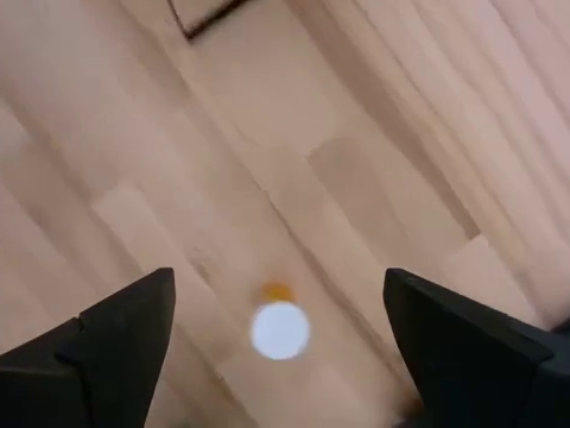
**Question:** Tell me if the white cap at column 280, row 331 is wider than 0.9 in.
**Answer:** Yes

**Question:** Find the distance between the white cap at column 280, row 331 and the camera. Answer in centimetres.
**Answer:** Roughly 29.3 cm

